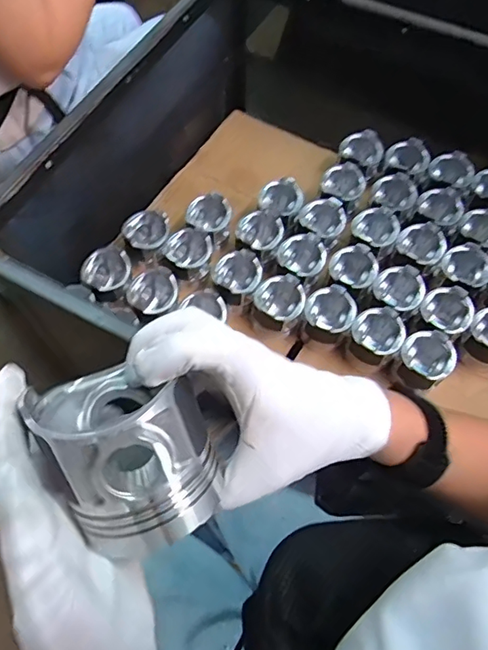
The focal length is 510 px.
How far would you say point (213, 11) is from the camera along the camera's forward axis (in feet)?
3.11

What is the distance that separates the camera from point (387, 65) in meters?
1.29

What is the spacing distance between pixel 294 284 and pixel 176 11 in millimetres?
518

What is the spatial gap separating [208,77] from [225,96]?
0.07 m

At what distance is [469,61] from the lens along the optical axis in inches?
38.33

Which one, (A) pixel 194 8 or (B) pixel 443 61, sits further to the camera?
(B) pixel 443 61

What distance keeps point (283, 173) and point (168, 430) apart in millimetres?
926

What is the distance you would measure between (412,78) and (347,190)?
0.46 meters

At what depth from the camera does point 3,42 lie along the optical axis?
2.120 ft

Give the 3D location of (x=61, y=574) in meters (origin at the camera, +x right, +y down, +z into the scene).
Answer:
(-0.075, 0.103, 0.205)

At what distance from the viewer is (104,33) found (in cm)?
103.3

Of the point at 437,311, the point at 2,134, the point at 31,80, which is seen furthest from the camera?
the point at 437,311

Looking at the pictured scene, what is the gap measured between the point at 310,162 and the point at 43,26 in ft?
1.88

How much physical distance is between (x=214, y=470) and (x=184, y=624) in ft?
1.19

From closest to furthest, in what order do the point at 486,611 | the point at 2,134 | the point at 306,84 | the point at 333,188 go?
the point at 486,611
the point at 2,134
the point at 333,188
the point at 306,84

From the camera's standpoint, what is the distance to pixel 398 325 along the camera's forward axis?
84.5 centimetres

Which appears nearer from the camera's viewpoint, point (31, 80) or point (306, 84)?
point (31, 80)

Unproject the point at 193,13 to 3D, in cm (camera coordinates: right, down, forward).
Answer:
(-8.7, -54.0, 90.6)

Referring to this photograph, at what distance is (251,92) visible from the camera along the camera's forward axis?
6.267 ft

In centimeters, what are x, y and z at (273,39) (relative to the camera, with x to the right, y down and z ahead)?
(9.2, -88.7, 162.8)

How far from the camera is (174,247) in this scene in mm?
902

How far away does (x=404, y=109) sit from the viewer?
1485mm

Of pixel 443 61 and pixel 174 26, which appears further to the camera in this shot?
pixel 443 61
